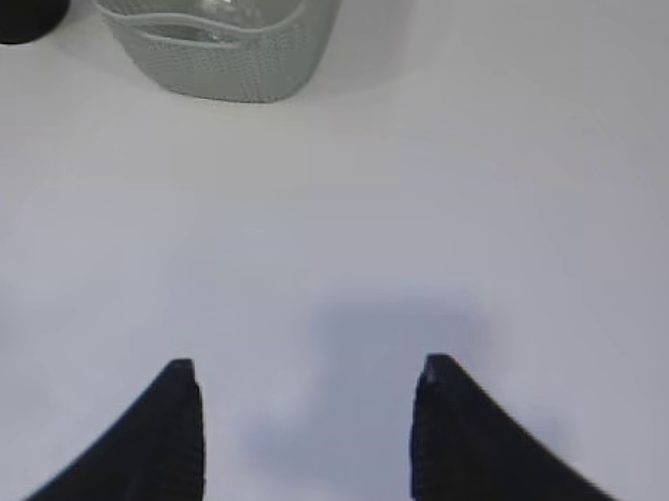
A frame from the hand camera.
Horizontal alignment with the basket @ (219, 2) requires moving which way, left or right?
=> left
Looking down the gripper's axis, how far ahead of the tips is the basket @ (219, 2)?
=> roughly 44 cm
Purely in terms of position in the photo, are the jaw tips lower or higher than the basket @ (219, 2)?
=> lower
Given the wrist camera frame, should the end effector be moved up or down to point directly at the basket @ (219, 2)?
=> up
